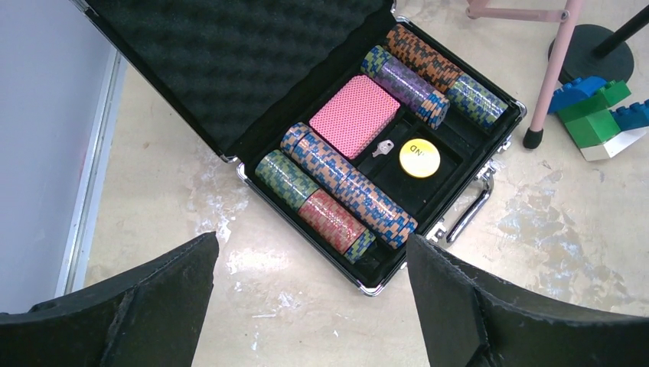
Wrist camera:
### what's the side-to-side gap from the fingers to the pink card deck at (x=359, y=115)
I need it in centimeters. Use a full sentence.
Compared with the fingertips, the pink card deck at (x=359, y=115) sits off to the side by 4.5 centimeters to the right.

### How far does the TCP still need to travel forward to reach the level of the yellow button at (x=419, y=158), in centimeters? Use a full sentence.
The along-axis distance from the fingertips to the yellow button at (x=419, y=158) works out to 21.2 centimeters.

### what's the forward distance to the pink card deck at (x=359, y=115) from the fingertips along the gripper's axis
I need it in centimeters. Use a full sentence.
The forward offset of the pink card deck at (x=359, y=115) from the gripper's fingertips along the gripper's axis is 24.9 centimeters.

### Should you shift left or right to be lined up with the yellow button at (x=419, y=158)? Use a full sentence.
To bring the tool in line with the yellow button at (x=419, y=158), nudge it right.

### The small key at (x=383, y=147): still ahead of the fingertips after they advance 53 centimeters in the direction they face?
No.

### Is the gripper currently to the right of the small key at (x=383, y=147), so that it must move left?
No.

